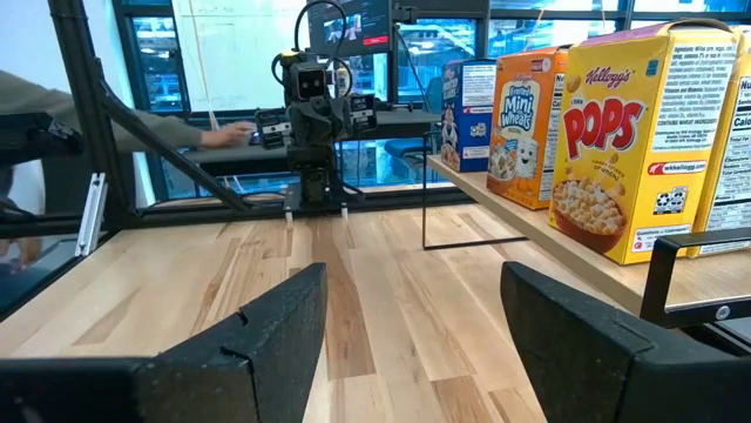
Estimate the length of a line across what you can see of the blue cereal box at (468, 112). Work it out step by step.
Actual size ≈ 11.9 cm
Edge pixels: (466, 171), (470, 60)
Size in the image = √((470 - 466)² + (171 - 60)²) = 111 px
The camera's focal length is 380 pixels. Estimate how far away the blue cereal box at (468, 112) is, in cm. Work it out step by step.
Depth = focal length × actual size / size in the image = 380 × 11.9 / 111 = 40.7 cm
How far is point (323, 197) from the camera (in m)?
0.77
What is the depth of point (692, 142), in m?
0.19
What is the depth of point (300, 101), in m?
0.58
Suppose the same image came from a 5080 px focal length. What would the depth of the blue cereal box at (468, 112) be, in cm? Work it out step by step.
Depth = focal length × actual size / size in the image = 5080 × 11.9 / 111 = 544.6 cm
